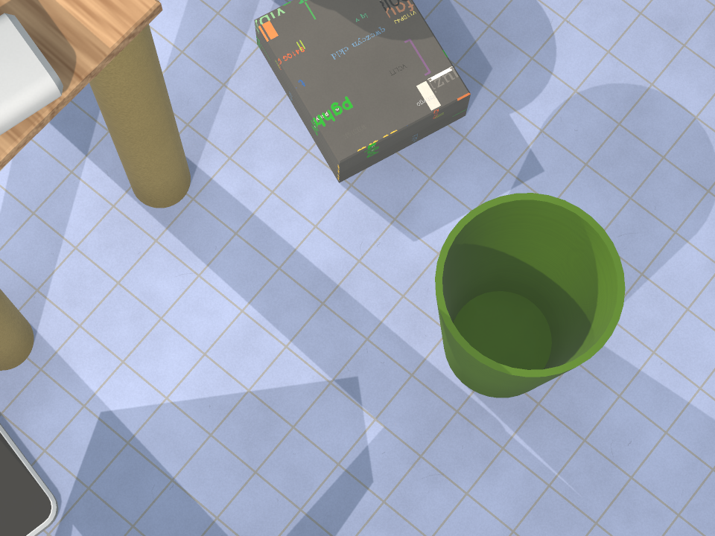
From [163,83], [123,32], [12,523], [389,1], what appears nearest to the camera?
[123,32]

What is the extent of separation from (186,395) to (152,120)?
0.149 meters

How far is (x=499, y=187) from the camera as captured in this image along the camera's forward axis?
0.752 meters

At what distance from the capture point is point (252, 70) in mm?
765

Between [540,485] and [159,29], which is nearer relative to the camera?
[540,485]

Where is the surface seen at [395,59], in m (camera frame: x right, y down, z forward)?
(0.018, -0.100, 0.735)

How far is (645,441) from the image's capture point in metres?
0.720

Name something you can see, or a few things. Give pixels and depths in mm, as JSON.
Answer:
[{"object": "cup", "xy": [526, 292], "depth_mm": 728}]

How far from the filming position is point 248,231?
0.744 meters

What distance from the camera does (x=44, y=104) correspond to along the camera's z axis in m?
0.530

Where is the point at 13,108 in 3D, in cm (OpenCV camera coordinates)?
(-11.8, -5.5, 52.2)

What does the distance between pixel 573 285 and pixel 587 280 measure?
1.9 centimetres

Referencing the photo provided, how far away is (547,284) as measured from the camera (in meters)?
0.705

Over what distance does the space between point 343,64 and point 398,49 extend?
2.7 cm

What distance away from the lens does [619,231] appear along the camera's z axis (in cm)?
74.7

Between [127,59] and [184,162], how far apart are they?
0.151 m

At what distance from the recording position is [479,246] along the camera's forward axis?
0.667 meters

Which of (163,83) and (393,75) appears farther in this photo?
(393,75)
